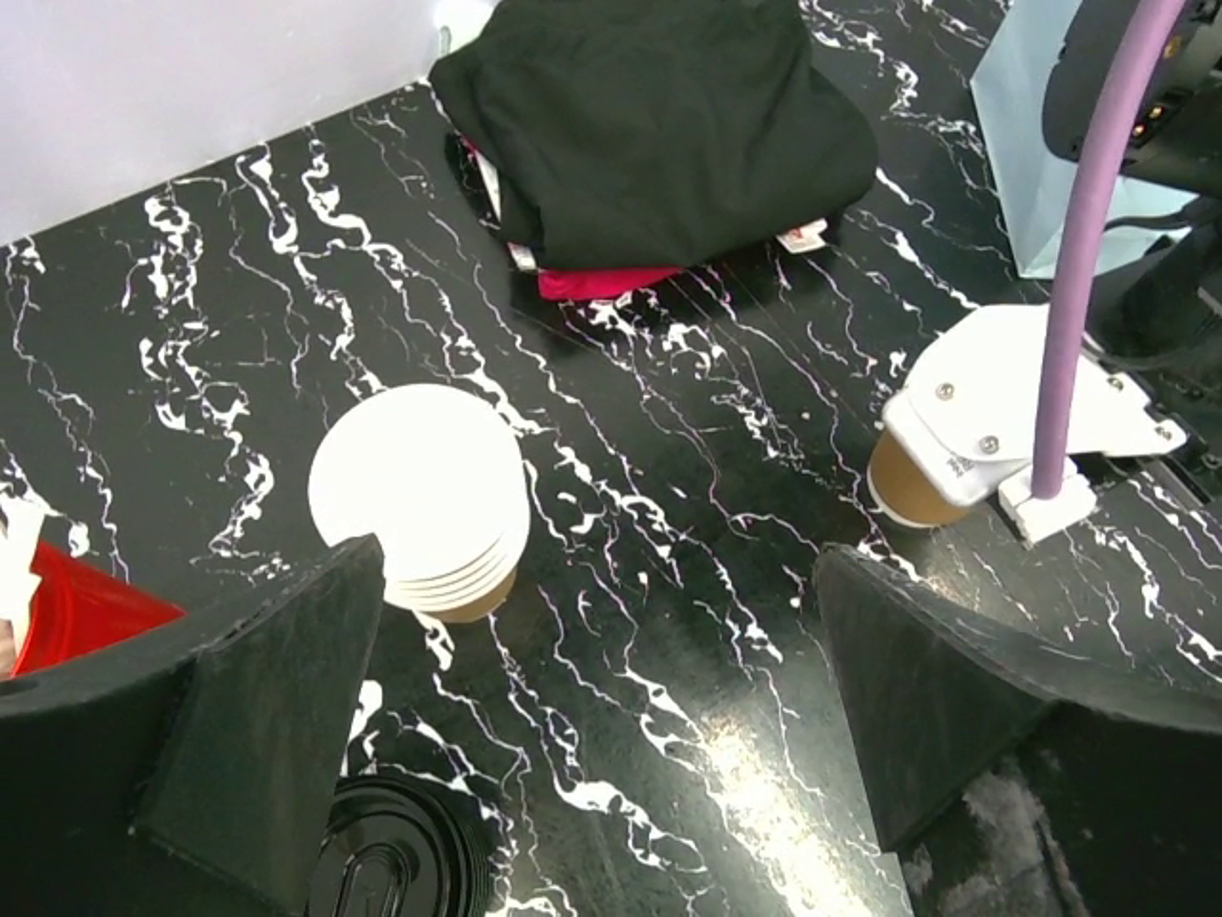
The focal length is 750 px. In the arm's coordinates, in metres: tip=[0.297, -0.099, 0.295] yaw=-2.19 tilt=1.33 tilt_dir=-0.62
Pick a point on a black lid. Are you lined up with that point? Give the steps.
Black lid: pixel (396, 854)
Spot straight below the gripper: (592, 733)
Offset right in the image: about -0.082 m
Offset up in the image: about -0.059 m
Image right, in the arm's axes = (cos(yaw), sin(yaw)) = (cos(-2.19), sin(-2.19)) = (-0.580, -0.814)
Image up, in the arm's axes = (-sin(yaw), cos(yaw)) = (0.814, -0.580)
Move = offset right * image right + offset up * image up = -0.082 * (-0.580, -0.814) + (-0.059) * (0.814, -0.580) = (0.000, 0.101) m
Goal = tip + move = (0.297, -0.099) + (0.000, 0.101) = (0.297, 0.002) m
Length of the move = sqrt(0.000^2 + 0.101^2) = 0.101 m
Lined up (within 0.02 m)? 0.101 >= 0.02, so no
